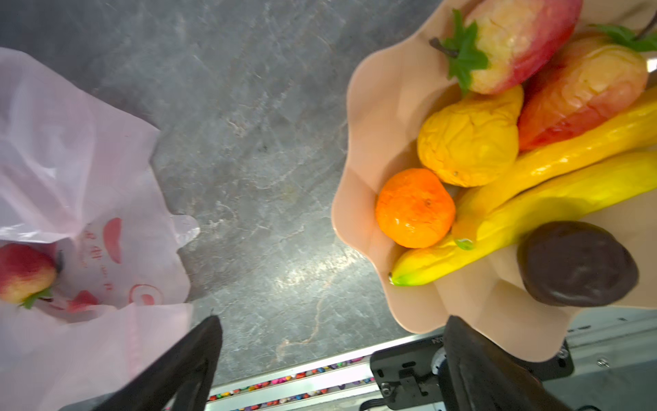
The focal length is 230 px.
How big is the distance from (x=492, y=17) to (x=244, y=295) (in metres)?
0.326

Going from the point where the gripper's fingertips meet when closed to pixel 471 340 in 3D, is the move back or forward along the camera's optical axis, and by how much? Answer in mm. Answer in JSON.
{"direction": "back", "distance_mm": 19}

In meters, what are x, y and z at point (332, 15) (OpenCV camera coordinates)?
(0.000, -0.153, 0.207)

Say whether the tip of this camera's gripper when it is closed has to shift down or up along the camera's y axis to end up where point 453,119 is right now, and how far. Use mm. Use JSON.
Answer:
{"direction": "up", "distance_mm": 99}

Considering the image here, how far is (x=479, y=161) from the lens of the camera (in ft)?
0.494

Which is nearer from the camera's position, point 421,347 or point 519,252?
point 519,252

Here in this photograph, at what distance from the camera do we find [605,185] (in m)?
0.156

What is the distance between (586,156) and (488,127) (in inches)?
3.13

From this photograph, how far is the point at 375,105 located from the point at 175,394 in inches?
7.09

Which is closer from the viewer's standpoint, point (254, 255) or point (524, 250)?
point (524, 250)

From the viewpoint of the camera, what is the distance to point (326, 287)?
0.265m

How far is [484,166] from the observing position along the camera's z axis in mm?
152

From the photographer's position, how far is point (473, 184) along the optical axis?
168 millimetres

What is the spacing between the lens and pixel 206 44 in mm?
230

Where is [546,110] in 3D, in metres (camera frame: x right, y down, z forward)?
(0.137, -0.052, 0.147)

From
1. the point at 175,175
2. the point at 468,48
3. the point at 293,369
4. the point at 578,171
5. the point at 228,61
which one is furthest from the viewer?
the point at 293,369

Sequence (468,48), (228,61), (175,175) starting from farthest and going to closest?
(175,175) > (228,61) > (468,48)

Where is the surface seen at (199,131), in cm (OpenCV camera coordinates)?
(-14.4, -6.8, 25.1)

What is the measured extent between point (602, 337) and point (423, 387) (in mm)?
181

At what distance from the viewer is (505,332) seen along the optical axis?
0.597ft

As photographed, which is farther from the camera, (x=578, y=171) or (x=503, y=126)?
(x=578, y=171)

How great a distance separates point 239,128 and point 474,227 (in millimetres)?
231

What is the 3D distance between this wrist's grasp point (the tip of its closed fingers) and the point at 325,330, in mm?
208

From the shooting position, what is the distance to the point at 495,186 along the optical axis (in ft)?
0.598

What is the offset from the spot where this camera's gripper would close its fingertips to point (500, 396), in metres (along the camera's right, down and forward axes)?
(0.047, 0.000, -0.032)

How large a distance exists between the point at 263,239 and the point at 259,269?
3.6 cm

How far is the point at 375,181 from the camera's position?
0.656ft
